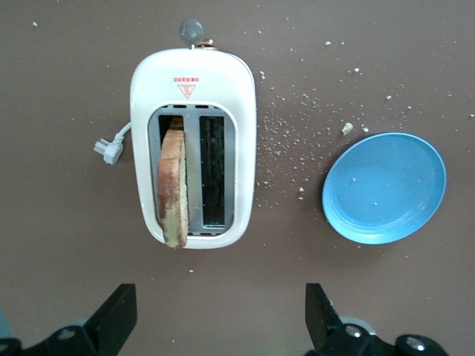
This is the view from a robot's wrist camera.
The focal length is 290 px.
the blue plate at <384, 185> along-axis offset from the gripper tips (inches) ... 12.5
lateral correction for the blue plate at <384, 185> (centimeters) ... right: 25.1
